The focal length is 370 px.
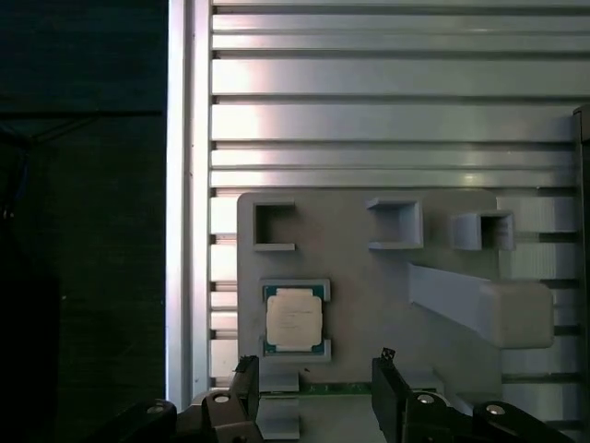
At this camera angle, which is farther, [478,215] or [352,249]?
[352,249]

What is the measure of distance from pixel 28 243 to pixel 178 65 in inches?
44.44

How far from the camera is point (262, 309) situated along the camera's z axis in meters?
0.299

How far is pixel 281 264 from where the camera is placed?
30.3cm

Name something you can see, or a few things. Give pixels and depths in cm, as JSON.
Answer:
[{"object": "cpu", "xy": [295, 319], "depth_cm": 28.5}]

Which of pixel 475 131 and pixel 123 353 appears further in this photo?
pixel 123 353

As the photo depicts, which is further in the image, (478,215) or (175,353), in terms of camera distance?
(175,353)

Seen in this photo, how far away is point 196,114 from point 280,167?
0.278 ft

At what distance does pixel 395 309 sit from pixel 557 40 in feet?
0.899

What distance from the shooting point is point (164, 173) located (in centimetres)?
115.3

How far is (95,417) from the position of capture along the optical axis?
44.11 inches

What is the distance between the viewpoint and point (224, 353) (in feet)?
1.003

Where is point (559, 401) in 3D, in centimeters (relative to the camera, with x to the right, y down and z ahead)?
(22.5, 14.8, 30.7)

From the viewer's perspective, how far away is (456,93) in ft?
1.029

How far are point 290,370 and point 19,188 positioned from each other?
1.159m

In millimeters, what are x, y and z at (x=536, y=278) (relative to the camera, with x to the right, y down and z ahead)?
(208, 44, 310)

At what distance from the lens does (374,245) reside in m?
0.275

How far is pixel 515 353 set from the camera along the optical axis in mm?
307
